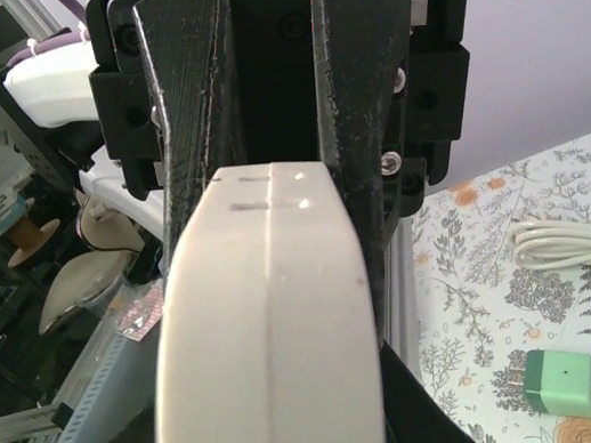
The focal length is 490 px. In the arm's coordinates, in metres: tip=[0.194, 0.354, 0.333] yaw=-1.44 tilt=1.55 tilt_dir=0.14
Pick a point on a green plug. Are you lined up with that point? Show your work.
Green plug: at (561, 385)
Where the gripper would land if lowered straight down: (293, 347)
Gap right in the picture ≈ 0.054 m
Gap up in the picture ≈ 0.180 m (measured in the arm's xy plane; from this camera angle, the point appears below the landing spot)
Picture right, in the arm's axes = (cos(yaw), sin(yaw)) = (cos(-1.44), sin(-1.44)) = (0.130, -0.991)
Picture up, in the arm's axes = (-sin(yaw), cos(yaw)) = (0.991, 0.130)
Move = gap right × picture right + gap up × picture up = 0.054 × (0.130, -0.991) + 0.180 × (0.991, 0.130) = (0.185, -0.030) m
Target = tip + move = (0.194, 0.354) + (0.185, -0.030) = (0.379, 0.324) m
Length of the move = √(0.185² + (-0.030)²) = 0.187 m
Lined up (within 0.02 m)? 0.187 ≥ 0.02, so no
